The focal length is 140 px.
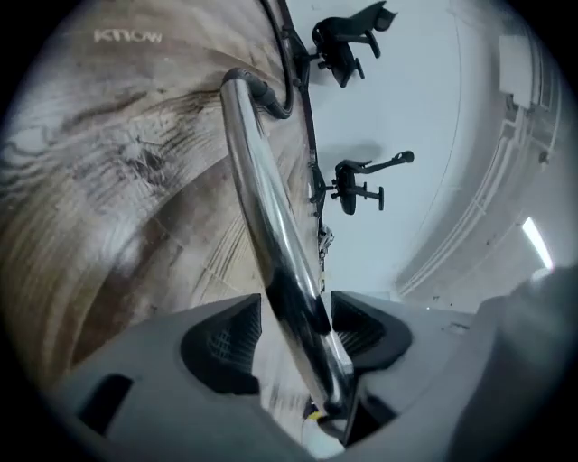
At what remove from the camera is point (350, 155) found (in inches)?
61.99

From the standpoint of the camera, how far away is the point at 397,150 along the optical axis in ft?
4.521

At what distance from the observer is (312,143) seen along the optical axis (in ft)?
5.092

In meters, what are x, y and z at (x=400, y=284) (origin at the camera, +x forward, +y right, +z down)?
(3.845, 3.708, 1.989)

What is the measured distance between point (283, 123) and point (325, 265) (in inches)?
134.22

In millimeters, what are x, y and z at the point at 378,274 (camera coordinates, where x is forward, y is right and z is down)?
(3544, 2507, 1394)

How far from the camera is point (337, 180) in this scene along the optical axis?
1.433 m

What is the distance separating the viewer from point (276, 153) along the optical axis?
0.417 metres

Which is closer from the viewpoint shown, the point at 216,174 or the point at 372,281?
the point at 216,174

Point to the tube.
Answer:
[263,217]

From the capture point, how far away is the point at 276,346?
35.9cm

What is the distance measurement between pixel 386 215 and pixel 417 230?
990 millimetres

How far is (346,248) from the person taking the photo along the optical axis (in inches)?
112.87

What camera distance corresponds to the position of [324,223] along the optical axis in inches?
97.00

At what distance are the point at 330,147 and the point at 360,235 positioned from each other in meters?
1.734

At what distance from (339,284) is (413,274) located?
8.355 ft

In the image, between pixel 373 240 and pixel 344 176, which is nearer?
pixel 344 176
